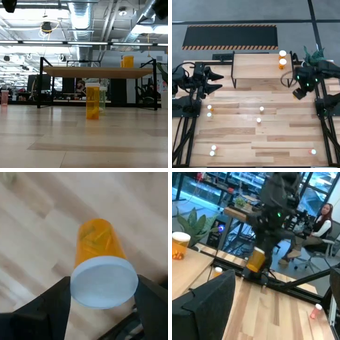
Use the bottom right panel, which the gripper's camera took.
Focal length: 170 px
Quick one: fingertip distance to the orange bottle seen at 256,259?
43.2 cm

